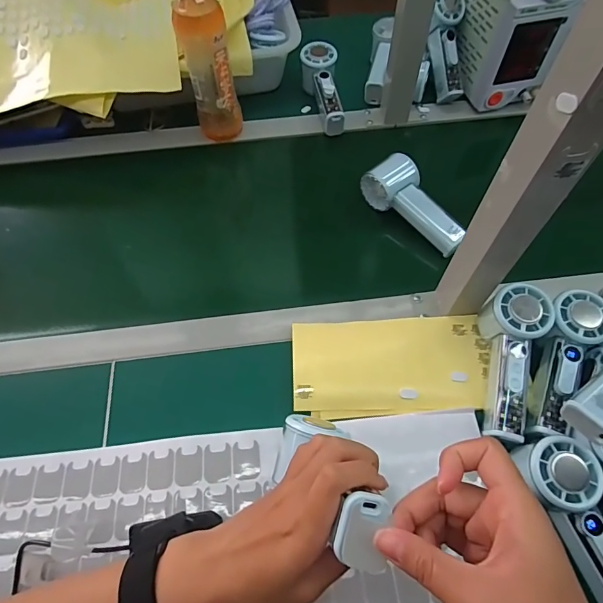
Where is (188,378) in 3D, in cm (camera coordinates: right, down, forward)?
(-14.7, 10.1, 53.0)

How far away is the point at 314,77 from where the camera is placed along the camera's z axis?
62.8 centimetres

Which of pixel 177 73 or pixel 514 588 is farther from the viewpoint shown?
pixel 177 73

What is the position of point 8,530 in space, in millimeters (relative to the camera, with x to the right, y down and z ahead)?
(-260, 204, 362)

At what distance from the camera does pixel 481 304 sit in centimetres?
45.2

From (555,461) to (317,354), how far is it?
23.2 centimetres

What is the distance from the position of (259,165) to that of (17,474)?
3.113 ft

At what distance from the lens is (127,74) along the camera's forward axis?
0.552 meters

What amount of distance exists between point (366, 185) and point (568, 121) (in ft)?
1.025

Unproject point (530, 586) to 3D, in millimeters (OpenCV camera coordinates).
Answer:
(104, 128, 184)

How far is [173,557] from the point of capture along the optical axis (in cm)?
27.3

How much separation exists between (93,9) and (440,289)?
641 millimetres

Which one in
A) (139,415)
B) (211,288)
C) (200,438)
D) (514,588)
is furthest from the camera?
(211,288)

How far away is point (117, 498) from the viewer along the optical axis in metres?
0.371

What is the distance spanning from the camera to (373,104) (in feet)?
2.141

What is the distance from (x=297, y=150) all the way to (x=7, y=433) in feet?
2.982

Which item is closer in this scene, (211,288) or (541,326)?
(541,326)

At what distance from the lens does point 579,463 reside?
0.339 m

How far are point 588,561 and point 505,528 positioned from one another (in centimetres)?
20.8

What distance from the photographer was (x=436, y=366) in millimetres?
432

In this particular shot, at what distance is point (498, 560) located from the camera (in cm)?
19.7

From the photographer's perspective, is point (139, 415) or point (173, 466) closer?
point (173, 466)

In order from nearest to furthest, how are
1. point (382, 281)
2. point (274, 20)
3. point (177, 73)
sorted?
point (177, 73) < point (274, 20) < point (382, 281)
